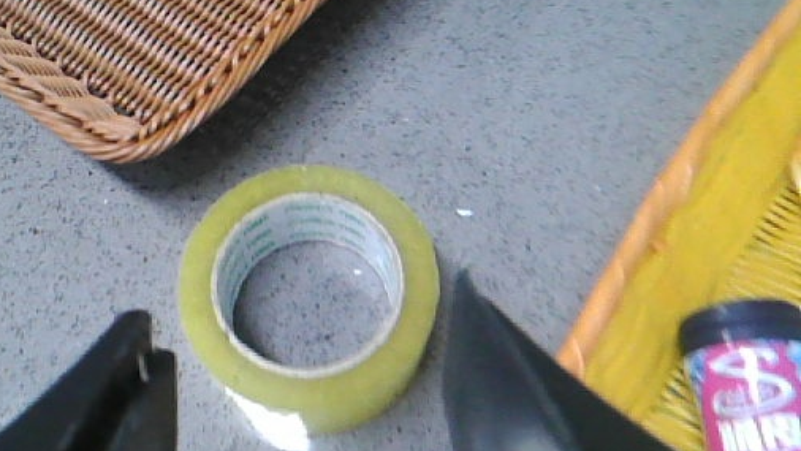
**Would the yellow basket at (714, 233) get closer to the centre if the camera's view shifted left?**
no

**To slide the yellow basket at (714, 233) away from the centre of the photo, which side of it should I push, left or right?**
left

